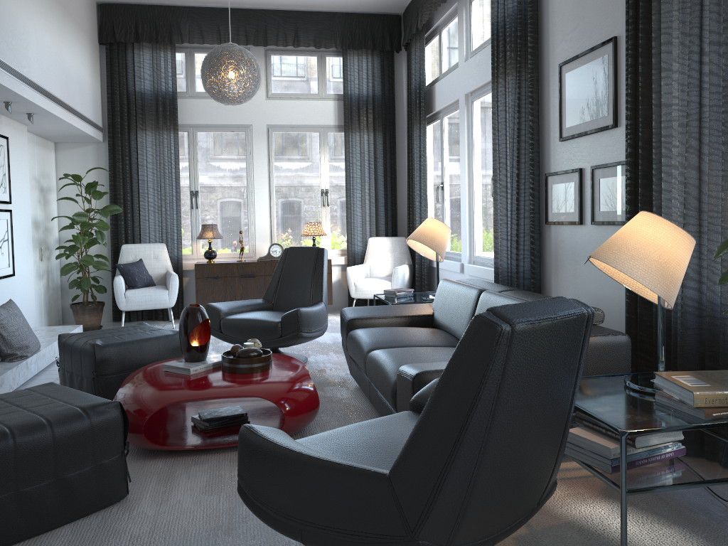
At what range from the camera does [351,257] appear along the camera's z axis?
7.02 m

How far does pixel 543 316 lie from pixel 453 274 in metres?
4.56

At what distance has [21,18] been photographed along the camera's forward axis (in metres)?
4.21

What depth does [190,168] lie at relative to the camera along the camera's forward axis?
679 cm

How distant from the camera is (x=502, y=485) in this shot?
4.80ft

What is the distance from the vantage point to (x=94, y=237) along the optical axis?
6642 millimetres

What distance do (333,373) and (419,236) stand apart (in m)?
1.17

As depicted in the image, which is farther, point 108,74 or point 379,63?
point 379,63

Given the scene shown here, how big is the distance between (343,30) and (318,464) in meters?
6.08

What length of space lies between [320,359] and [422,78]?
319 centimetres

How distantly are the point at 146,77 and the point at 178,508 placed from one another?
533cm

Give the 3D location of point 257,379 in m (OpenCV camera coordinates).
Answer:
(-0.49, 0.60, 2.88)

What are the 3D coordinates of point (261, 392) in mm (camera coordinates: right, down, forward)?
(-451, 637, 2767)

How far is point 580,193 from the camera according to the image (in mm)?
3618

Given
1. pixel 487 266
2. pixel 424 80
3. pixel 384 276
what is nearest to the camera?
pixel 487 266

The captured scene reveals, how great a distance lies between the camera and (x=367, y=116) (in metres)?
7.03

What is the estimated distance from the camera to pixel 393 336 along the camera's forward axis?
351 cm

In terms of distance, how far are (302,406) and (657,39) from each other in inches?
89.1

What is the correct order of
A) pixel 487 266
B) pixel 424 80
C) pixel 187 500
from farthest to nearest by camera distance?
pixel 424 80 > pixel 487 266 > pixel 187 500

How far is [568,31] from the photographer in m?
3.72

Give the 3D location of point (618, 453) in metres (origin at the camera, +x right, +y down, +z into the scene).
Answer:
(0.75, 0.61, 1.86)

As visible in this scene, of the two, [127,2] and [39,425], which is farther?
[127,2]
